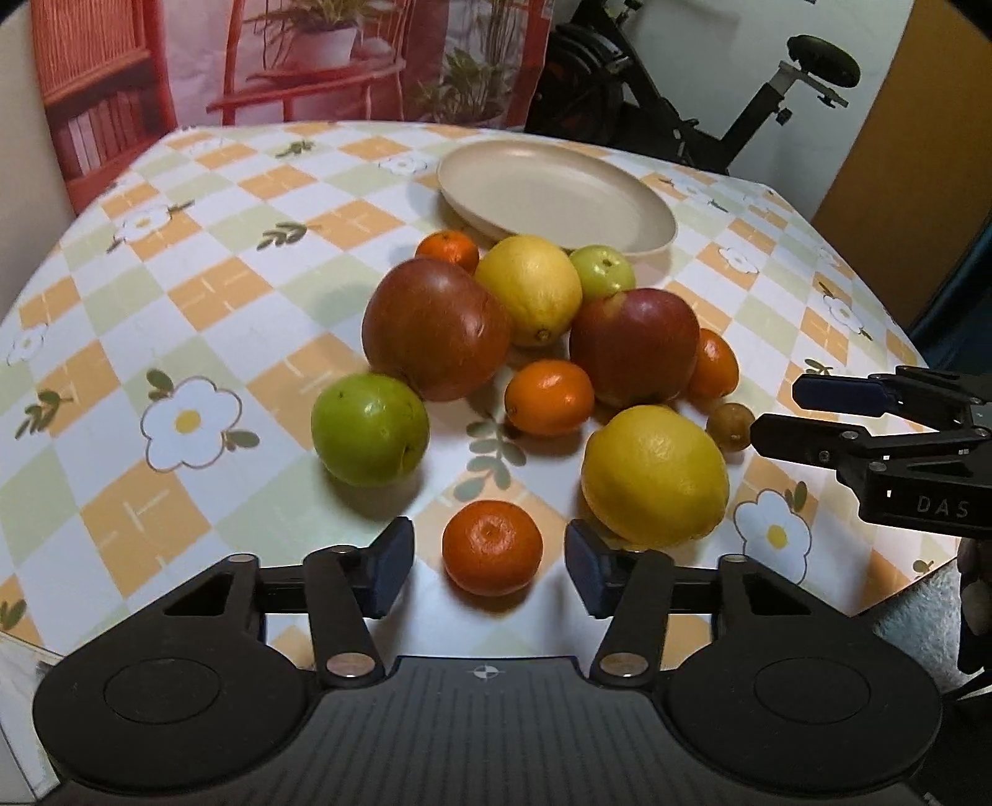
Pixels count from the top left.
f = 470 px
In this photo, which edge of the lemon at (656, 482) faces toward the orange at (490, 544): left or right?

left

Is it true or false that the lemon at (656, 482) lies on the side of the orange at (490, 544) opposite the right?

false

